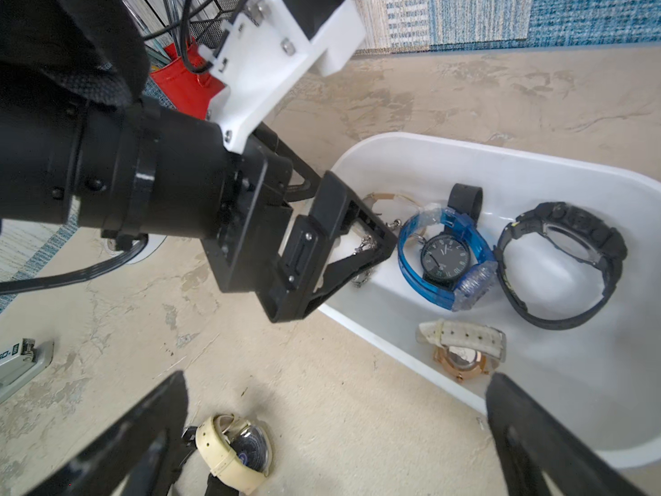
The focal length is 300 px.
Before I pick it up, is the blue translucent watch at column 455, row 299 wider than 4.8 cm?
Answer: yes
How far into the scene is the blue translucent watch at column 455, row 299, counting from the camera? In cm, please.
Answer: 21.6
